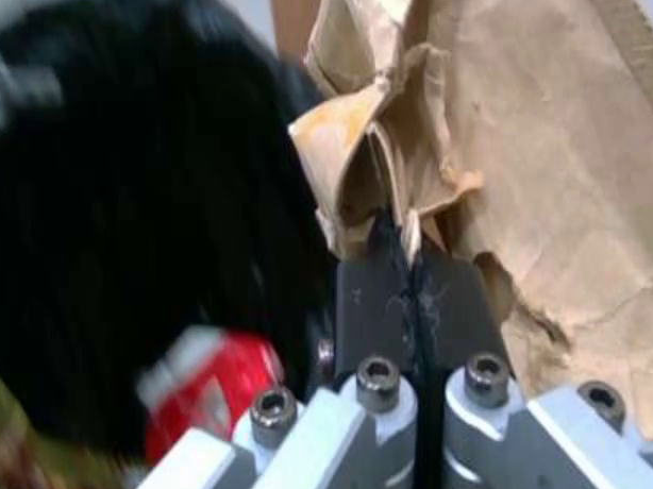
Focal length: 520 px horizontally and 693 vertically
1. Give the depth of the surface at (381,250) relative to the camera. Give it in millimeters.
127
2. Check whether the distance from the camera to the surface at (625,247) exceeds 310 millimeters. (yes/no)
No.
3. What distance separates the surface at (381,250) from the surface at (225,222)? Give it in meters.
0.324
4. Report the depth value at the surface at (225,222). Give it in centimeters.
43.6
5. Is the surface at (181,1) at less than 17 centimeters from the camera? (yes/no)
No.
